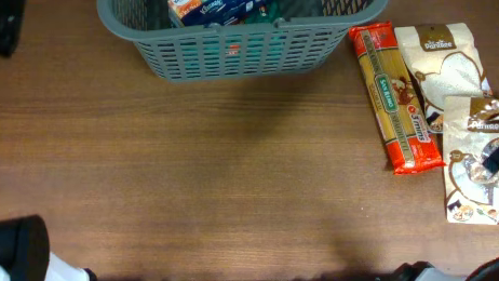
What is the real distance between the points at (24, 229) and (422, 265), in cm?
54.3
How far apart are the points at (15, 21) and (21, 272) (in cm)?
22.5
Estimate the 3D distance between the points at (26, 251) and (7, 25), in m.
0.209
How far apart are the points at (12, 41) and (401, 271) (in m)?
0.615
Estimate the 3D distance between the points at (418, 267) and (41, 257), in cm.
52.3
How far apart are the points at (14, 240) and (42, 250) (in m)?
0.037
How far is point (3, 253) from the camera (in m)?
0.457
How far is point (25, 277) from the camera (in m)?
0.438
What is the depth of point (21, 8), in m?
0.384
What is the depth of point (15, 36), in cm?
39.8
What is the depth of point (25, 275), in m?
0.439
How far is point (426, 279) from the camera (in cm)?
66.0
